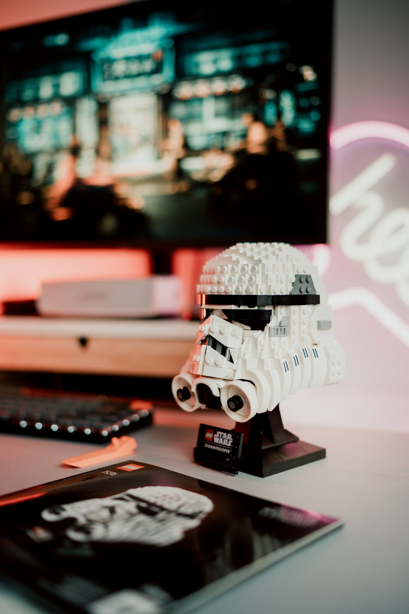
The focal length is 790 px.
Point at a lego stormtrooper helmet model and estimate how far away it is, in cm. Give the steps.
Location: (259, 332)
Endpoints: (223, 409), (297, 249)
Span in pixels = √((297 − 223)² + (409 − 249)²) = 176 px
True span ≈ 13.0 cm
Depth = focal length × true span / span in pixels = 790 × 13.0 / 176 = 58.4 cm
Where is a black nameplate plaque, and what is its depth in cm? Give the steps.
Location: (219, 448)
Endpoints: (198, 433), (238, 463)
Span in pixels = √((238 − 198)² + (463 − 433)²) = 50 px
True span ≈ 3.8 cm
Depth = focal length × true span / span in pixels = 790 × 3.8 / 50 = 60.0 cm
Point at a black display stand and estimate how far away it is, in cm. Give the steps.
Location: (272, 446)
Endpoints: (234, 430), (324, 457)
Span in pixels = √((324 − 234)² + (457 − 430)²) = 94 px
True span ≈ 7.2 cm
Depth = focal length × true span / span in pixels = 790 × 7.2 / 94 = 60.5 cm
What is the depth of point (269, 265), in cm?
57.8
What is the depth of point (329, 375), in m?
0.604
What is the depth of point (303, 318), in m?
0.599
